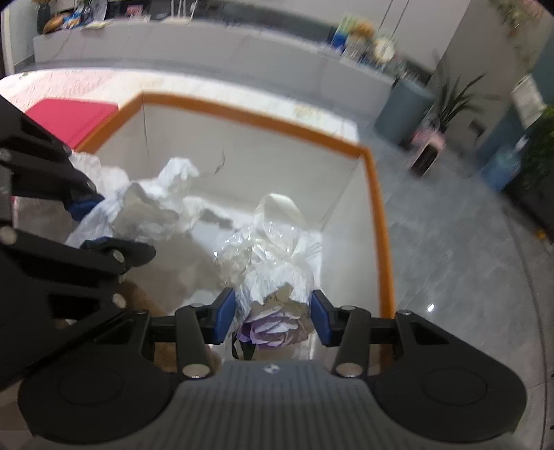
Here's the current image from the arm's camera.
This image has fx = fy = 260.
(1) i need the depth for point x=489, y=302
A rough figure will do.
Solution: approx. 84 cm
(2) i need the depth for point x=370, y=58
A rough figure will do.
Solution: approx. 130 cm
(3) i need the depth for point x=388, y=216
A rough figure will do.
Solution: approx. 96 cm
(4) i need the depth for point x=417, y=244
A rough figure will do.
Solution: approx. 91 cm
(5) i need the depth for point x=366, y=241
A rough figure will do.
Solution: approx. 17 cm
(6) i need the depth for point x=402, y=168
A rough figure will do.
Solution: approx. 123 cm
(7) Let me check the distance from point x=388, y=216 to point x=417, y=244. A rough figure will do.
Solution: approx. 16 cm
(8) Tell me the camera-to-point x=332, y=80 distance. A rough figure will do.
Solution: approx. 136 cm
